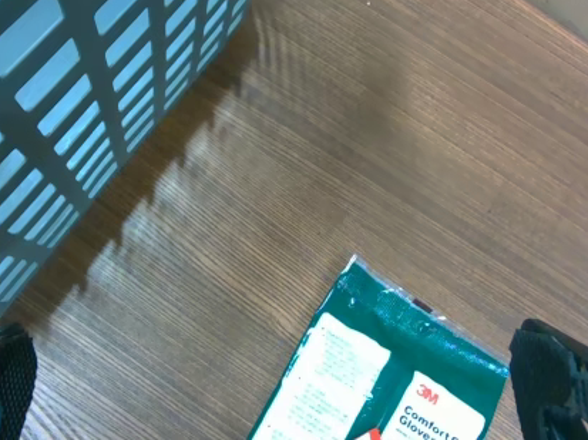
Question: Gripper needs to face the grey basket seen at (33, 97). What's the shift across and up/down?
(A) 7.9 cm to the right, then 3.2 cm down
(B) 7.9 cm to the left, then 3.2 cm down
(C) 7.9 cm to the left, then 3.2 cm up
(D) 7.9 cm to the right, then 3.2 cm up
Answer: C

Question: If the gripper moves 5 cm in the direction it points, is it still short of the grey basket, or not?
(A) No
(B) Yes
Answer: B

